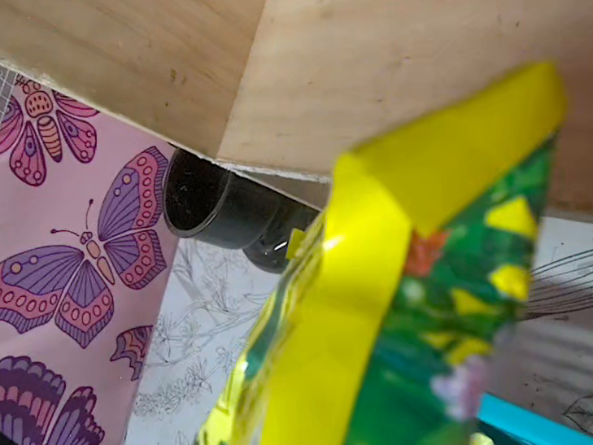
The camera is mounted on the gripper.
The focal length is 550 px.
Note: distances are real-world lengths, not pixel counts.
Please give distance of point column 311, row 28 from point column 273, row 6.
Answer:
approximately 4.6 centimeters
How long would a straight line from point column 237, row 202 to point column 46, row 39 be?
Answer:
approximately 16.7 centimeters
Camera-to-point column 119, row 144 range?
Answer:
approximately 75.4 centimeters
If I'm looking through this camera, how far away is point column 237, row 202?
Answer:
approximately 39.4 centimeters
